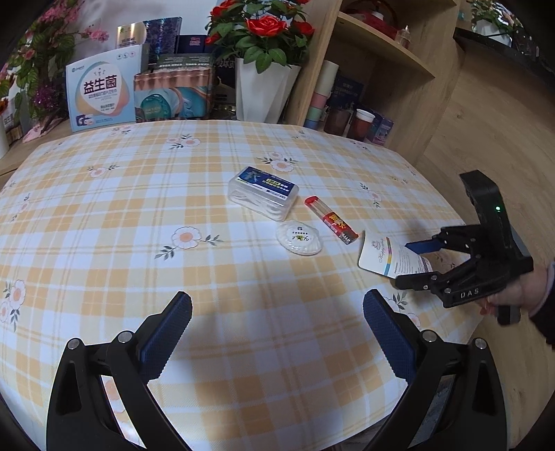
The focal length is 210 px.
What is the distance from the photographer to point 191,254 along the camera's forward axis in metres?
0.195

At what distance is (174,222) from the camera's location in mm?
215

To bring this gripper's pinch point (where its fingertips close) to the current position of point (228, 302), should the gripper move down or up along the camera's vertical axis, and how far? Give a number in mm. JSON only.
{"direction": "down", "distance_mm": 26}

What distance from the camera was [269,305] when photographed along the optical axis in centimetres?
17.8

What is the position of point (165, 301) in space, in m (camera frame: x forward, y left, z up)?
(0.156, 0.093, -0.060)

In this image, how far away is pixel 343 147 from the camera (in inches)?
19.51

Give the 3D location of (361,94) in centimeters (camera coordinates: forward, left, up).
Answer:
(75.8, -38.1, 61.0)

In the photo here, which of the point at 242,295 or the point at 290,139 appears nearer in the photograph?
the point at 242,295

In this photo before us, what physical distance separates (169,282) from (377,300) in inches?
6.43

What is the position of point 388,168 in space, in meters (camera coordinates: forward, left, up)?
(0.493, -0.298, 0.164)

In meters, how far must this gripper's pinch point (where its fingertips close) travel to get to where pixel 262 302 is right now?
0.057

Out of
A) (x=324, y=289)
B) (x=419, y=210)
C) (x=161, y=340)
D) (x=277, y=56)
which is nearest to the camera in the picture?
(x=161, y=340)

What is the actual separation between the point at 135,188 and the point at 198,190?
0.301ft

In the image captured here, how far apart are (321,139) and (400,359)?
51.7 centimetres

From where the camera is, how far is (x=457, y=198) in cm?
53.6

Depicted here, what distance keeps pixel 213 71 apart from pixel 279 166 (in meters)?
0.341

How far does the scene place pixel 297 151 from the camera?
40.5cm

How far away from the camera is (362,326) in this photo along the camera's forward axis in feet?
0.591

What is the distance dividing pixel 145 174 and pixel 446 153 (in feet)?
2.903

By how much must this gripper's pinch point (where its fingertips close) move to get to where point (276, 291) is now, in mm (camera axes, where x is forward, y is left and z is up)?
(59, 0, -21)

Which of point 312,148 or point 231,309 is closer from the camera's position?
point 231,309

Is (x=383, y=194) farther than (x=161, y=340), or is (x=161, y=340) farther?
(x=383, y=194)

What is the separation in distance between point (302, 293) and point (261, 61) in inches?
16.66

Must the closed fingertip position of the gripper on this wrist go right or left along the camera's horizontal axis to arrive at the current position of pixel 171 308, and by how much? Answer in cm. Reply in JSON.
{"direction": "left", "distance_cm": 5.0}

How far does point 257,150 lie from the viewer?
1.221 feet

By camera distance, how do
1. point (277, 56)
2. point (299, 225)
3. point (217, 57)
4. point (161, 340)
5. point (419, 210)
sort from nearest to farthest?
point (161, 340) < point (299, 225) < point (277, 56) < point (419, 210) < point (217, 57)

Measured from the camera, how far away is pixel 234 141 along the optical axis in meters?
0.378
